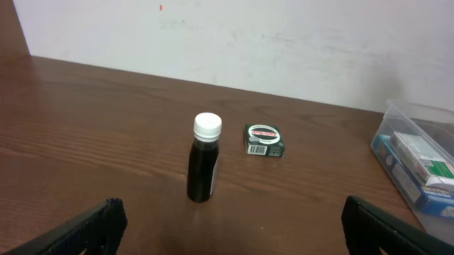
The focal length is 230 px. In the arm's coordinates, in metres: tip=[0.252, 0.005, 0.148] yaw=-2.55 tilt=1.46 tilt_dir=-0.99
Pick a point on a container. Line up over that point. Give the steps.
Container: pixel (412, 145)
Going straight down, the gripper lands: below the image
Gap right in the image ≈ 0.309 m
Gap up in the image ≈ 0.232 m
Image right, in the arm's axes = (cos(yaw), sin(yaw)) = (cos(-2.55), sin(-2.55)) = (-0.830, -0.558)
Image up, in the arm's axes = (-sin(yaw), cos(yaw)) = (0.558, -0.830)
Move = gap right · image right + gap up · image up = 0.309 · (-0.830, -0.558) + 0.232 · (0.558, -0.830) = (-0.127, -0.365) m
New position = tip + move = (0.252, 0.005) + (-0.127, -0.365) = (0.125, -0.360) m
Length of the move = √((-0.127)² + (-0.365)²) = 0.386 m
Lined up before moving (within 0.02 m)? 0.386 ≥ 0.02, so no
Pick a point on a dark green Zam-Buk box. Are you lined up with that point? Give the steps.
Dark green Zam-Buk box: pixel (264, 142)
Going straight down, the gripper lands: below the image
Gap right in the image ≈ 0.079 m
Gap up in the image ≈ 0.247 m
Image right, in the arm's axes = (cos(yaw), sin(yaw)) = (cos(-2.55), sin(-2.55)) = (-0.830, -0.558)
Image up, in the arm's axes = (-sin(yaw), cos(yaw)) = (0.558, -0.830)
Move = gap right · image right + gap up · image up = 0.079 · (-0.830, -0.558) + 0.247 · (0.558, -0.830) = (0.072, -0.249) m
New position = tip + move = (0.252, 0.005) + (0.072, -0.249) = (0.324, -0.244) m
Length of the move = √(0.072² + (-0.249)²) = 0.259 m
Lined up (within 0.02 m)? 0.259 ≥ 0.02, so no
